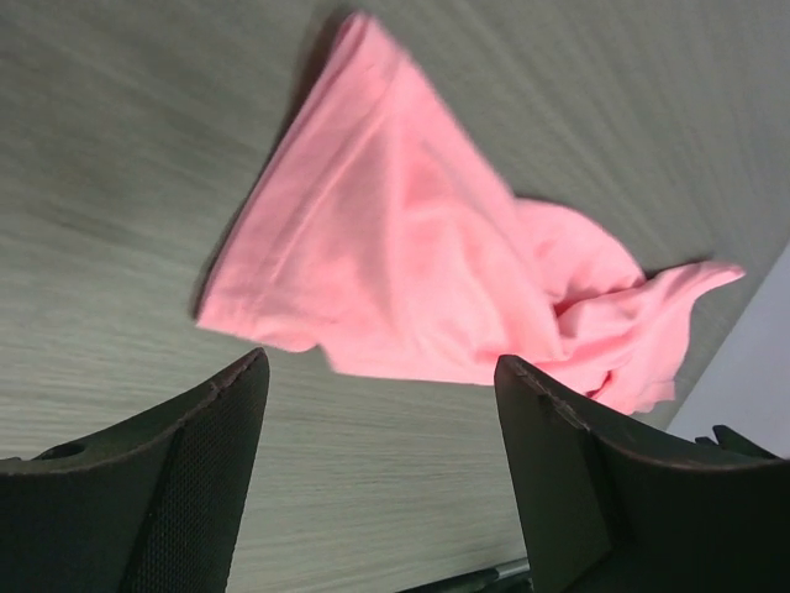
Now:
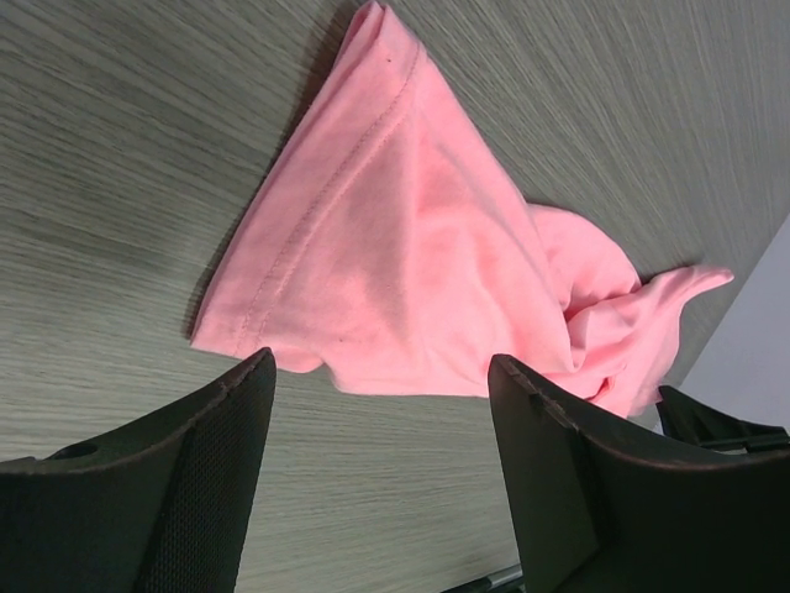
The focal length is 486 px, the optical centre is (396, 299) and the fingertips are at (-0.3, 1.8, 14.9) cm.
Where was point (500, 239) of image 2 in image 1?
[485, 230]
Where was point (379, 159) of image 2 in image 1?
[364, 156]
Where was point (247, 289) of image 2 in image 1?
[246, 273]
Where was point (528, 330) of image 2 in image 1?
[518, 318]
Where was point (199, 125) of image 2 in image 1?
[202, 128]
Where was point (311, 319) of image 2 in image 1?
[305, 302]
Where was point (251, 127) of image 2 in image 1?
[248, 129]
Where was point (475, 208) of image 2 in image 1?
[459, 201]
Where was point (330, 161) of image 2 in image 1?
[319, 158]
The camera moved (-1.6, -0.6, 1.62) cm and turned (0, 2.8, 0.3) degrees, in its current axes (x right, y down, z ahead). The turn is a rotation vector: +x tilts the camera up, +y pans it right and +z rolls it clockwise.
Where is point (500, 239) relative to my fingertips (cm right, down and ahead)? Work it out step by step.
Same point in image 1: (485, 230)
Lens distortion: small
With the camera's turn undone = (485, 230) rotated by (0, -2.8, -0.3) degrees = (460, 230)
Parallax in x = 460 - 500 = -40 px
Pixels from centre = 460 - 396 = 64 px
Depth = (focal length * move right - pixels from centre * move ahead) / parallax = (486 * (-1.6) - 64 * 1.62) / (-40) = (-777.6 - 103.68) / (-40) = -881.28 / (-40) = 22.0 cm
Right of the camera = (x - centre x) * depth / focal length = (500 - 396) * 22.0 / 486 = 4.7 cm
Down from the camera = (y - centre y) * depth / focal length = (239 - 299) * 22.0 / 486 = -2.7 cm
Offset = (right, down, depth) - fingertips = (4.7, -2.7, 22.0) - (-0.3, 1.8, 14.9) = (5.0, -4.5, 7.1) cm
Is that point where the fingertips would close? no
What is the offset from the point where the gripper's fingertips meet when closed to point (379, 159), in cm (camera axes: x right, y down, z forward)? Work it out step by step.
Same point in image 1: (364, 156)
Lens distortion: small
With the camera's turn undone = (364, 156) rotated by (0, -2.8, -0.3) degrees = (339, 156)
Parallax in x = 339 - 379 = -40 px
Pixels from centre = 339 - 396 = -57 px
Depth = (focal length * move right - pixels from centre * move ahead) / parallax = (486 * (-1.6) - (-57) * 1.62) / (-40) = (-777.6 - (-92.34)) / (-40) = -685.26 / (-40) = 17.1 cm
Right of the camera = (x - centre x) * depth / focal length = (379 - 396) * 17.1 / 486 = -0.6 cm
Down from the camera = (y - centre y) * depth / focal length = (159 - 299) * 17.1 / 486 = -4.9 cm
Offset = (right, down, depth) - fingertips = (-0.6, -4.9, 17.1) - (-0.3, 1.8, 14.9) = (-0.3, -6.7, 2.2) cm
Is that point where the fingertips would close? no
